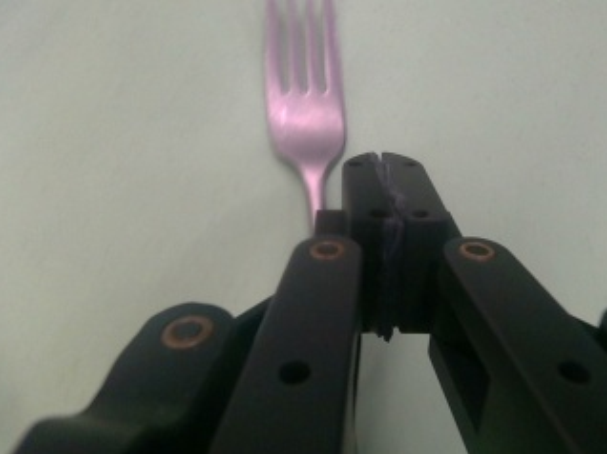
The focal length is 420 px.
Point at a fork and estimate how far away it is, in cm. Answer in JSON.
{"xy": [304, 105], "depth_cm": 12.8}
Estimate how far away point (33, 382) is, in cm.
10.9
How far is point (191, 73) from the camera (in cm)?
12.5
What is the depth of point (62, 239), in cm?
11.4
